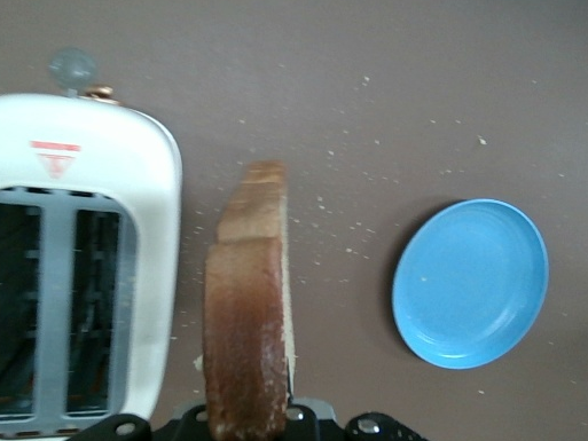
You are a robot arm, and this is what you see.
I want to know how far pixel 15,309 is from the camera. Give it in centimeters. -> About 25.4 cm
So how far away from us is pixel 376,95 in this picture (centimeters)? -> About 44.9 cm
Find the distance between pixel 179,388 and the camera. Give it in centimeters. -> About 45.0 cm
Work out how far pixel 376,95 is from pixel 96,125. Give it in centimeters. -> About 29.3 cm
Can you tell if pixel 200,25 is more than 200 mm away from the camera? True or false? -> True
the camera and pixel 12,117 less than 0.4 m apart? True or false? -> True
